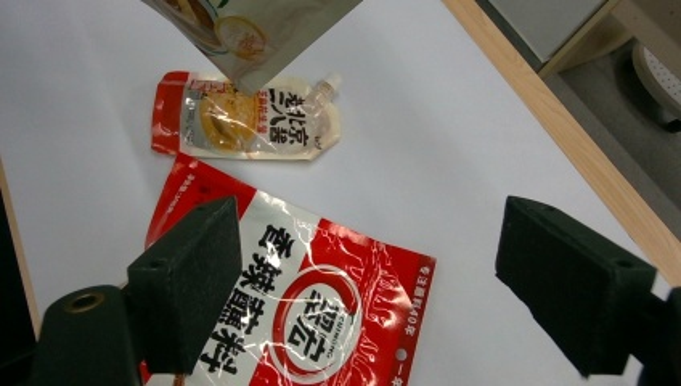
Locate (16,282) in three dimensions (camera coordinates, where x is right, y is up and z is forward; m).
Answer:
(-0.228, -0.063, 0.245)

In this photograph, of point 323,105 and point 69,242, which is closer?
point 69,242

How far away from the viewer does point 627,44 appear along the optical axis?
5.244 ft

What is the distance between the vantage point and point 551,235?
78 mm

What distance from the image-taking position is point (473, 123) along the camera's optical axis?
384mm

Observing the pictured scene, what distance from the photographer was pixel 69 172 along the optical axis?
0.266 metres

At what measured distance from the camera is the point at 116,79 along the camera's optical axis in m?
0.310

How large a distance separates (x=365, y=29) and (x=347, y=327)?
0.331 meters

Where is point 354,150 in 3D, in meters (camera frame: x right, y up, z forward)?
(0.014, 0.040, 0.334)

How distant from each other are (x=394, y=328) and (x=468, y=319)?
71mm

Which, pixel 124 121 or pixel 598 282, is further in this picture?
pixel 124 121

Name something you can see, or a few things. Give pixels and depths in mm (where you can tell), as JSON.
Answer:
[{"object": "held pouch", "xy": [248, 28]}, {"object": "small spouted sauce pouch", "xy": [241, 121], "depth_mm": 300}, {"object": "red seasoning packet", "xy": [322, 309], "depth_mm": 261}]

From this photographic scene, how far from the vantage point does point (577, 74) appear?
58.89 inches

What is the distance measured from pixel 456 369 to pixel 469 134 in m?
0.232

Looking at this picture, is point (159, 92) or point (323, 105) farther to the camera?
point (323, 105)

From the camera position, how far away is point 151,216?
266 mm

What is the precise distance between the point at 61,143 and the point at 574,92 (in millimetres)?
1709

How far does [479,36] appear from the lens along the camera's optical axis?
0.485m
